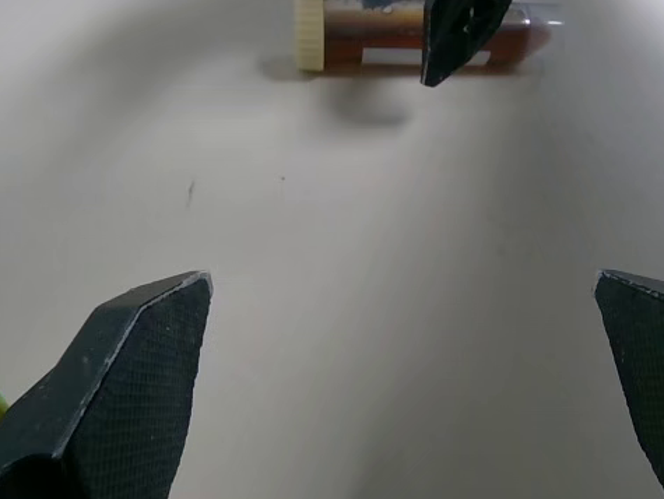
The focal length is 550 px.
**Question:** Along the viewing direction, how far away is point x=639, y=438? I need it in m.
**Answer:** 0.086

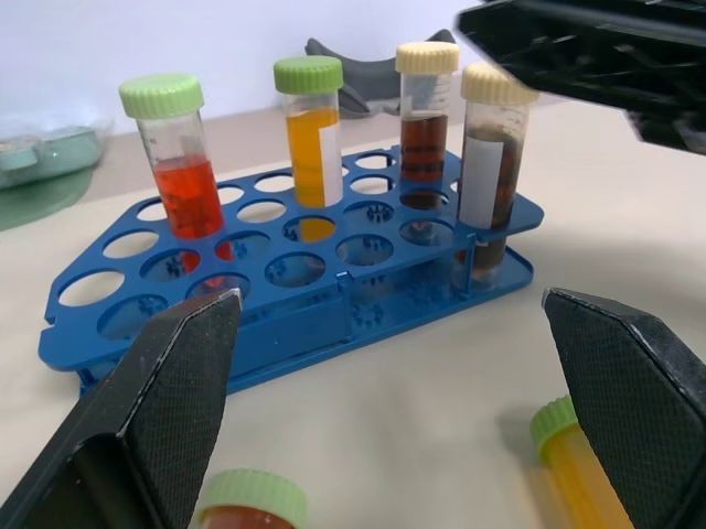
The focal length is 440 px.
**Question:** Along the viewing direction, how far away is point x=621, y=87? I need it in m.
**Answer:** 0.128

